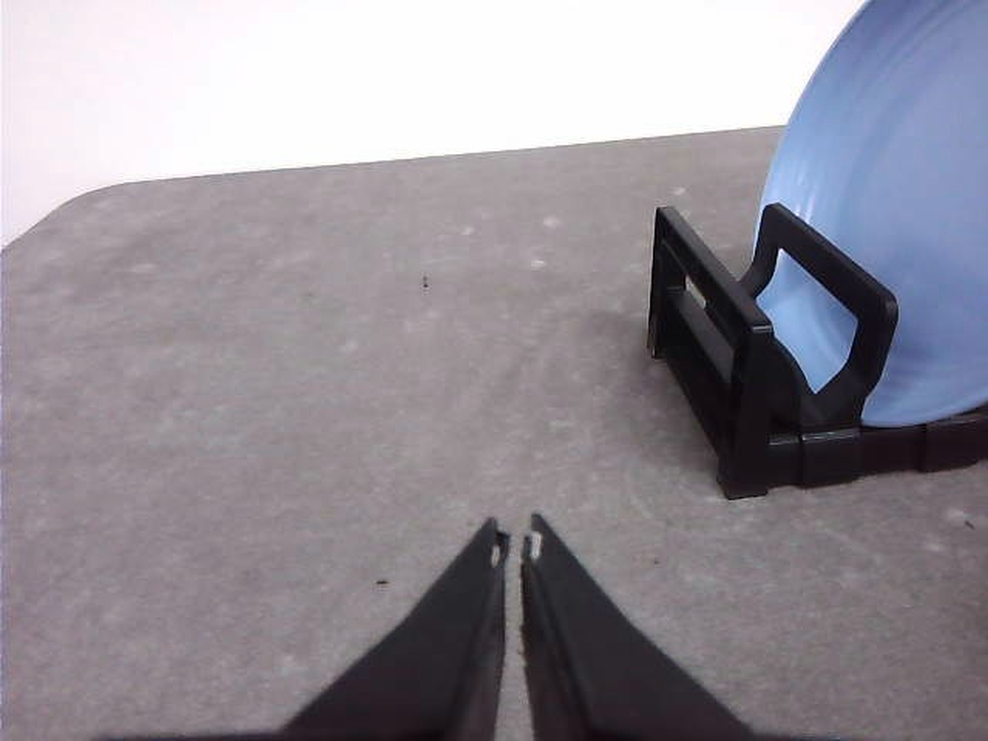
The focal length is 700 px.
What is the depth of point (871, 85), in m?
0.337
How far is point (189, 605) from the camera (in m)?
0.255
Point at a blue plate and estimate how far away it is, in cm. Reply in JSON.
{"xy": [880, 162], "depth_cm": 33.4}
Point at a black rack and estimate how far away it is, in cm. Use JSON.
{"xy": [777, 433], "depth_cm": 27.9}
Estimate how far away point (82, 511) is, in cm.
30.0
